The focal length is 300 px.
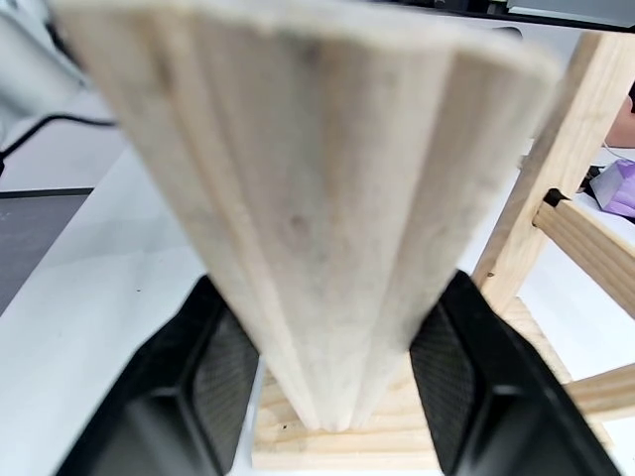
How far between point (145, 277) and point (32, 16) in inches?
8.58

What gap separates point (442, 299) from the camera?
0.205 feet

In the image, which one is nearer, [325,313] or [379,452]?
[325,313]

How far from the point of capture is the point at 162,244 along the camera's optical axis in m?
0.338

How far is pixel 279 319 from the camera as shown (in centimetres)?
6.3

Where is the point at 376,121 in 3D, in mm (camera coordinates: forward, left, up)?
(39, -7, 17)

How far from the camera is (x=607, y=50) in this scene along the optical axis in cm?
11.8

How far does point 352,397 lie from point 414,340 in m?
0.038

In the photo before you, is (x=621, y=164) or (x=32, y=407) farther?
(x=621, y=164)

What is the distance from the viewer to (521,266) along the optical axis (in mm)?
187

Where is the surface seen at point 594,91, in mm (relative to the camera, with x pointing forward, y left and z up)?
(129, -119, 70)

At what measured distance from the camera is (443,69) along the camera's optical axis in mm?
36

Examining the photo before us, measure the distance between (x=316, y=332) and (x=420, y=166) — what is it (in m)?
0.040

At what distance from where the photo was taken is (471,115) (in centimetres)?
4.0

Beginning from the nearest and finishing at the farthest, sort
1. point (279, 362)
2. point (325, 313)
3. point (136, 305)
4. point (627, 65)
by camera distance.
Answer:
point (325, 313), point (279, 362), point (627, 65), point (136, 305)

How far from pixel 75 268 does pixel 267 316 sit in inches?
13.62

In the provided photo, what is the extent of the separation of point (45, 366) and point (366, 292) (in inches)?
11.64

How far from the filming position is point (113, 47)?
36 millimetres

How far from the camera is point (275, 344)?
0.072 m

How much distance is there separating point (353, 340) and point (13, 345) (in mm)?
321

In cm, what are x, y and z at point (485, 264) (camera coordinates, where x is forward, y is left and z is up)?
(19.2, -10.4, -0.8)

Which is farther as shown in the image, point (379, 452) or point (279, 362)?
point (379, 452)

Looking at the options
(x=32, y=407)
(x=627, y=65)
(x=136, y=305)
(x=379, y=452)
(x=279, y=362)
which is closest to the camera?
(x=279, y=362)
